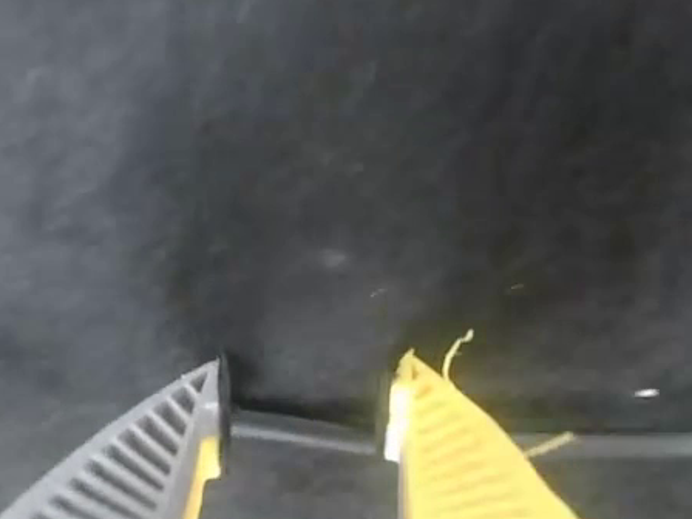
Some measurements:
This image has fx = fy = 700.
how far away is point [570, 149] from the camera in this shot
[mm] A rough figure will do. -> 110mm
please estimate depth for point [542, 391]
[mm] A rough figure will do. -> 136mm
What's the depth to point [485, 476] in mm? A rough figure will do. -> 97mm
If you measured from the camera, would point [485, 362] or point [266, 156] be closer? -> point [266, 156]
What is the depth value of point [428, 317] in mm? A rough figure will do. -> 124mm
